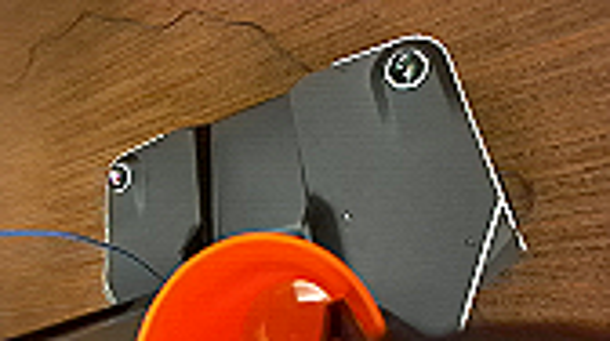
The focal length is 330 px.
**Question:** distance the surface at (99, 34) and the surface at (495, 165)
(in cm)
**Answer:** 110.3 cm.

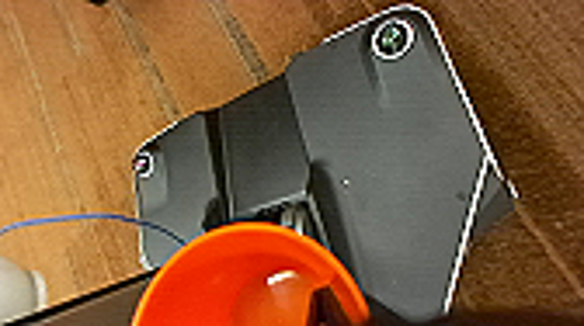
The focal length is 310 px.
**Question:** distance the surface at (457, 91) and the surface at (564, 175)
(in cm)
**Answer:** 34.8 cm.

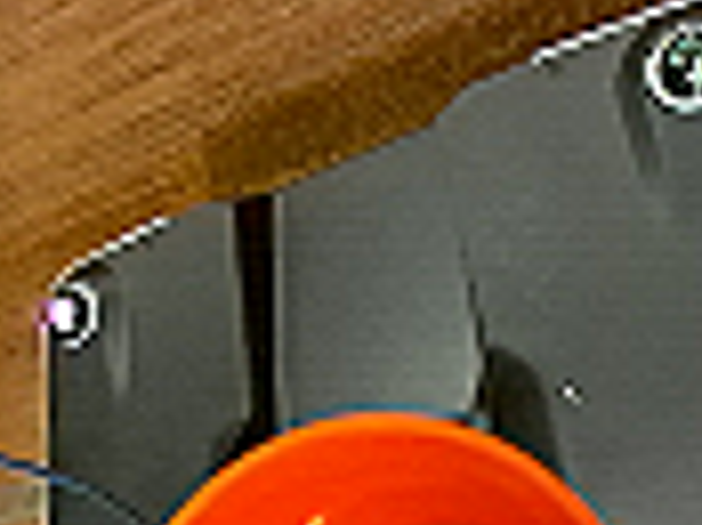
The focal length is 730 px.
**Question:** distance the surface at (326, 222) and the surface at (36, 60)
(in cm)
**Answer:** 81.8 cm.

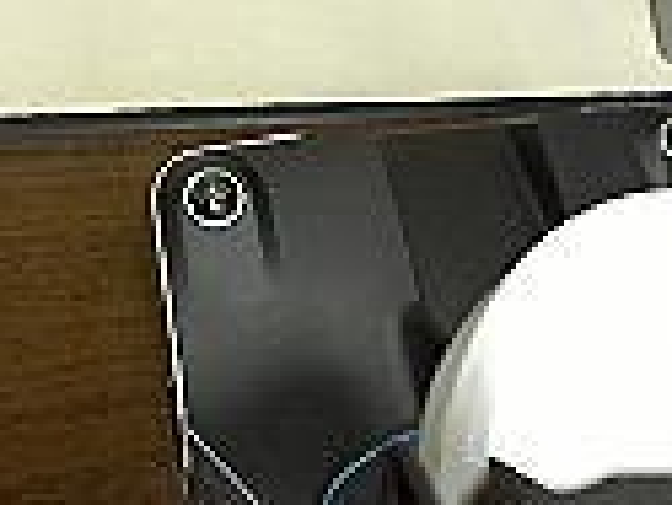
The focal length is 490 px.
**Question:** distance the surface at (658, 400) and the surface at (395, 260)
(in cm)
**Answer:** 32.8 cm.

